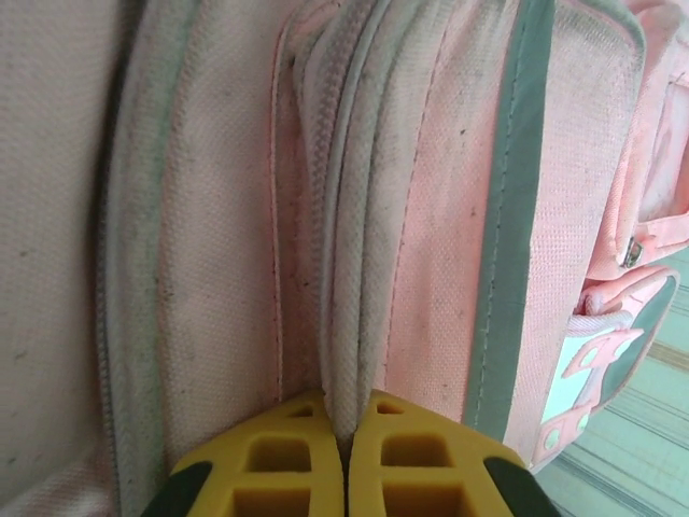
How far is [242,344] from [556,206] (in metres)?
0.104

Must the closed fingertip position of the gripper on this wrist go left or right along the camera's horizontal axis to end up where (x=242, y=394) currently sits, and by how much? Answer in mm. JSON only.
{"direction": "left", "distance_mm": 19}

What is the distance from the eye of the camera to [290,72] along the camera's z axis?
0.236 feet

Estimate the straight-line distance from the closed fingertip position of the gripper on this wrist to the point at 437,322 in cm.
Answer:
3.1

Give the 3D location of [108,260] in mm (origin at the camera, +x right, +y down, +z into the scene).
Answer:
(-34, 1, 62)

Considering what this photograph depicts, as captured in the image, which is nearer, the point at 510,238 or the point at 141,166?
the point at 141,166

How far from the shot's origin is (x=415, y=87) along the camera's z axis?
0.239 ft

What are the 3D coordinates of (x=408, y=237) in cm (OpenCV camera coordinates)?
(1.5, -0.4, 9.2)

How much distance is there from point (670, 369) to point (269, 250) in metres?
0.780

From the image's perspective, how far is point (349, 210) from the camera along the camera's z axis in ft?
0.223

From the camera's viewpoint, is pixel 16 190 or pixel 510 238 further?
pixel 510 238

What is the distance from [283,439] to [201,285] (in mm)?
30

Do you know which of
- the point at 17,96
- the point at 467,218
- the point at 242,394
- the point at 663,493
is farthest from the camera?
the point at 663,493

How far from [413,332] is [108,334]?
0.065 meters

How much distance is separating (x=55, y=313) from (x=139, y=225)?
1.7cm

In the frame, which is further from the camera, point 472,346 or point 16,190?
point 472,346

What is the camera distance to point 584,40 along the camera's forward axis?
11.4 centimetres

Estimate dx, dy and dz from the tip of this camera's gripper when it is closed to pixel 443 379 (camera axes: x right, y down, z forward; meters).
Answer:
(0.026, -0.002, 0.016)

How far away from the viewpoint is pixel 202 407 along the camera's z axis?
0.233 feet

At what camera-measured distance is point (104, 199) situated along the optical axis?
2.41 inches

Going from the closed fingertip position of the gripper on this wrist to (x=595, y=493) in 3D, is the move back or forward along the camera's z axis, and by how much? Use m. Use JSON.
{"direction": "forward", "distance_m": 0.525}

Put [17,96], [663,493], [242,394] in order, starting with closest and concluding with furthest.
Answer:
[17,96]
[242,394]
[663,493]

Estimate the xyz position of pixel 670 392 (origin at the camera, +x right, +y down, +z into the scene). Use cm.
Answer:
(49.5, 20.5, 62.2)

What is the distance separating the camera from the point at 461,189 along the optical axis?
0.099 meters

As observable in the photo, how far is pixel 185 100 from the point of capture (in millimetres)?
60

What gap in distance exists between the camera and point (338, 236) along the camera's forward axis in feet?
0.226
